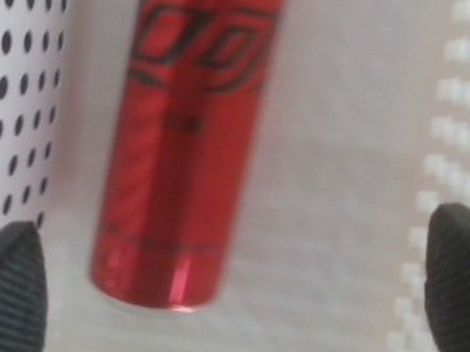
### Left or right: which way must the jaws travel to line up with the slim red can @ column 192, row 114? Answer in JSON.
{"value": "left"}

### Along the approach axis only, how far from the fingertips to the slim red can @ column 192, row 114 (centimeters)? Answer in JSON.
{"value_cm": 10.4}

